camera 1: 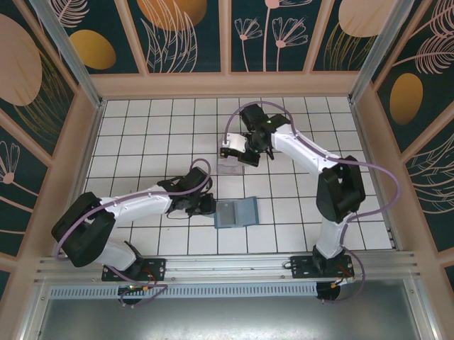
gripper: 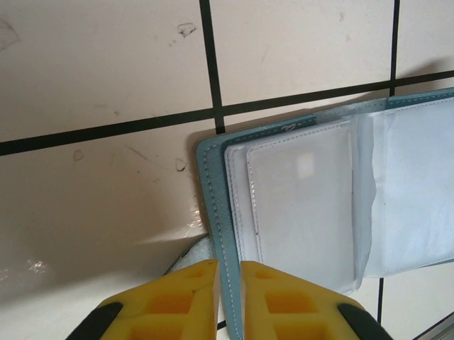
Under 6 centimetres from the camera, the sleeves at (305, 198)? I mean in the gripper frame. No
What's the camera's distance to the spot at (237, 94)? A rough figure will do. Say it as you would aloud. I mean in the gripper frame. Eleven centimetres
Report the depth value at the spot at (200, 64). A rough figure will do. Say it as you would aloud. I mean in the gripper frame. Ten centimetres
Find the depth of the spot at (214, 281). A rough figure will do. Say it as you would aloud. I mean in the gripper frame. Eight centimetres
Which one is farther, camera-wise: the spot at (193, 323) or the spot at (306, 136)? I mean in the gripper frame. The spot at (306, 136)
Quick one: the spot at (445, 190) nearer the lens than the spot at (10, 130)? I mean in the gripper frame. No
